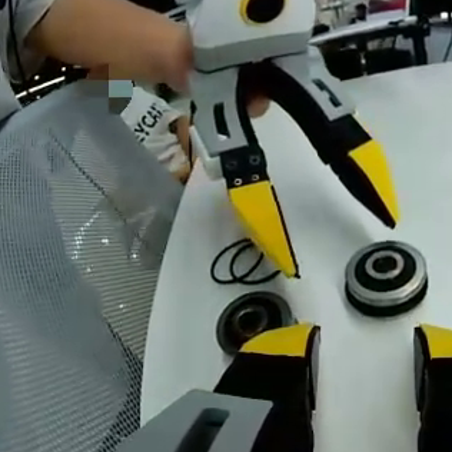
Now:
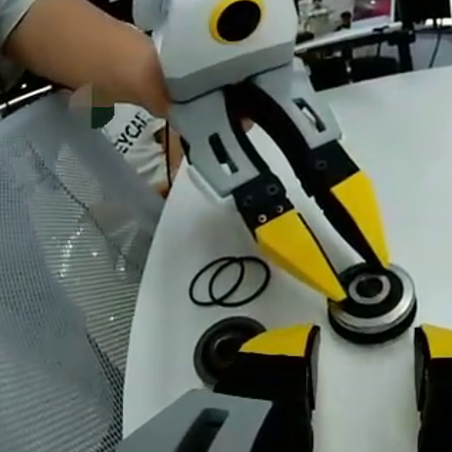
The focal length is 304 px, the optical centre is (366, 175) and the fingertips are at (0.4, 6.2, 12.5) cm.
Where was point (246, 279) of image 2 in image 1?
[266, 259]
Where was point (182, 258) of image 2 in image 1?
[204, 237]
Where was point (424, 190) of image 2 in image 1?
[437, 178]
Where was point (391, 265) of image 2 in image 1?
[404, 244]
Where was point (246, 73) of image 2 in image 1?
[270, 54]
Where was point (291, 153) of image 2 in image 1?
[309, 127]
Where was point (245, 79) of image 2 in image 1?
[268, 58]
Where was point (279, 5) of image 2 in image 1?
out of view
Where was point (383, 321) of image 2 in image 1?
[396, 295]
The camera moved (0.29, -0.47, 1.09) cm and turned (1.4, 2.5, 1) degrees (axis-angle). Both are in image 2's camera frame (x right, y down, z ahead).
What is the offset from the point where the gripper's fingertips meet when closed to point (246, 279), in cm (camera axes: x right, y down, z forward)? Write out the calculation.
Match in image 1: (266, 259)
Lens distortion: too large to triangulate
Estimated depth ≈ 17.4 cm
Right of the camera ≈ -7.6 cm
Down from the camera ≈ 6.6 cm
Offset = (right, down, depth) - fingertips = (-7.6, 6.6, 17.4) - (0.4, 6.2, 12.5) = (-8.0, 0.4, 4.9) cm
If I closed now, would that point be between the fingertips? no
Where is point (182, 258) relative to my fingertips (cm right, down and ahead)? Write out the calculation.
Match in image 1: (204, 237)
Lens distortion: too large to triangulate
Estimated depth ≈ 19.7 cm
Right of the camera ≈ -14.2 cm
Down from the camera ≈ 6.4 cm
Offset = (right, down, depth) - fingertips = (-14.2, 6.4, 19.7) - (0.4, 6.2, 12.5) = (-14.6, 0.2, 7.2) cm
If I closed now, would that point be between the fingertips? no
